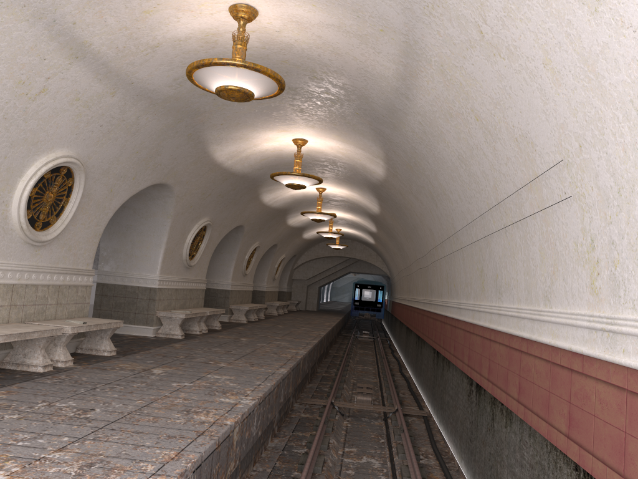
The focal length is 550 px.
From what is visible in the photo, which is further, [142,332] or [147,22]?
[142,332]

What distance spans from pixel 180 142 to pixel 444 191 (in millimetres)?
4285

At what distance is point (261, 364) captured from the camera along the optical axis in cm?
854

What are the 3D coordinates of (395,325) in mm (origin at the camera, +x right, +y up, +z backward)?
(3641, -4053, -26141)

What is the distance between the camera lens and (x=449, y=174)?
6814 millimetres

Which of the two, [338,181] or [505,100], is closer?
[505,100]

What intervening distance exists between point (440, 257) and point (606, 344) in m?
6.75

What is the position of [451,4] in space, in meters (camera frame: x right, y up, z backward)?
(0.93, 1.66, -3.90)

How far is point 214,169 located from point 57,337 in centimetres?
492

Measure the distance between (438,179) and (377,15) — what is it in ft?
9.98

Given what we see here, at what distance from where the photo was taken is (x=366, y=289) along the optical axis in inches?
1417

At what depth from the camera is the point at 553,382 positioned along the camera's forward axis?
3.96 metres

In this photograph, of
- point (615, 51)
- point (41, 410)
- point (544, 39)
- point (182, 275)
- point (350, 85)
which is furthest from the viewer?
point (182, 275)

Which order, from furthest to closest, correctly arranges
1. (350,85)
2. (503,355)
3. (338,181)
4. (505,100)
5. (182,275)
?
(338,181)
(182,275)
(350,85)
(503,355)
(505,100)

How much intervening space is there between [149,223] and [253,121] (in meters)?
3.35

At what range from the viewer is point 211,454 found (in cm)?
418

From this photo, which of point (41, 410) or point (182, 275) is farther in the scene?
point (182, 275)

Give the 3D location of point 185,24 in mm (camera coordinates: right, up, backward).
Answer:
(-1424, 2298, -5915)

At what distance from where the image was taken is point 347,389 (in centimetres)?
1332

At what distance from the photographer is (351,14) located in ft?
16.9

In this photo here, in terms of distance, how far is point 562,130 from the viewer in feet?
11.3

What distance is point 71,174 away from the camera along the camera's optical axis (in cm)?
717

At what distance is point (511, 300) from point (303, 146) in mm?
6593
